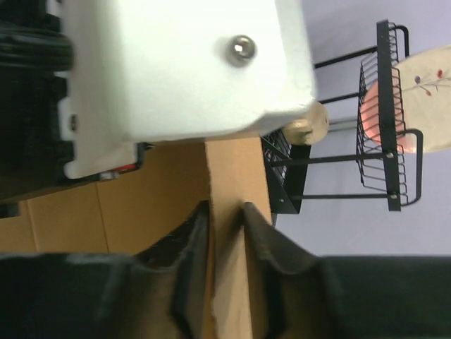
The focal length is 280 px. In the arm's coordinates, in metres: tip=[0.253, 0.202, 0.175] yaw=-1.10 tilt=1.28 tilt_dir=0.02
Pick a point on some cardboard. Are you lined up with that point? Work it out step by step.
Cardboard: at (122, 215)
Where the gripper would land, going straight down: (133, 212)
Error right in the image ≈ 0.000 m
Error up in the image ≈ -0.002 m
Image right, in the arm's axes = (cos(yaw), sin(yaw)) = (cos(-1.10), sin(-1.10)) = (0.454, -0.891)
Image up, in the arm's axes = (-sin(yaw), cos(yaw)) = (0.891, 0.454)
Move = error right · image right + error up · image up = 0.000 · (0.454, -0.891) + (-0.002) · (0.891, 0.454) = (-0.002, -0.001) m
Target = tip + move = (0.253, 0.202) + (-0.002, -0.001) = (0.251, 0.201) m
Length of the move = √((-0.002)² + (-0.001)²) = 0.002 m
Lined up (within 0.02 m)? 0.002 < 0.02, so yes
